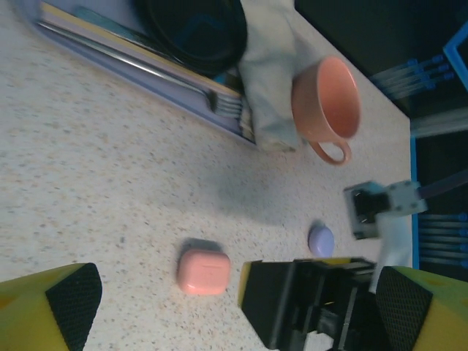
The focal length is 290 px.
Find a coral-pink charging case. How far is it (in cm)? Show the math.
Pixel: (203, 270)
Opposite edges: (201, 294), (206, 251)
Span in pixels = sqrt((206 - 201)**2 + (294 - 251)**2) = 43 px
Actual span ~ 4.2 cm
Distance from the camera = focal length * actual span / span in pixels = 290 * 4.2 / 43 = 28.3 cm
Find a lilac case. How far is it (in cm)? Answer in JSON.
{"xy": [118, 10], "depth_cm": 27.2}
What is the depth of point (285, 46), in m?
0.393
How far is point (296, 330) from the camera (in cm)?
18.4
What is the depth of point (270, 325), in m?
0.189
